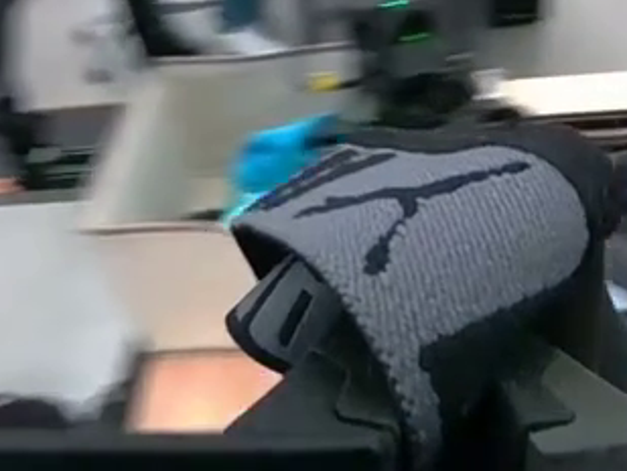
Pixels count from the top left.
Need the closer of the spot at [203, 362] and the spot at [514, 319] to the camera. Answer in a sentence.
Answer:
I'd say the spot at [514, 319].
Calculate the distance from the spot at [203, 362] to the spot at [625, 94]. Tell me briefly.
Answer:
Around 71.4 cm, point to point.
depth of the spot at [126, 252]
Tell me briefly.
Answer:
About 64.4 cm.
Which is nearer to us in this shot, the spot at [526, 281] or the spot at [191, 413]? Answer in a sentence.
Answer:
Pretty sure it's the spot at [526, 281].
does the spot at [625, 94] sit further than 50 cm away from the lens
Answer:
Yes.
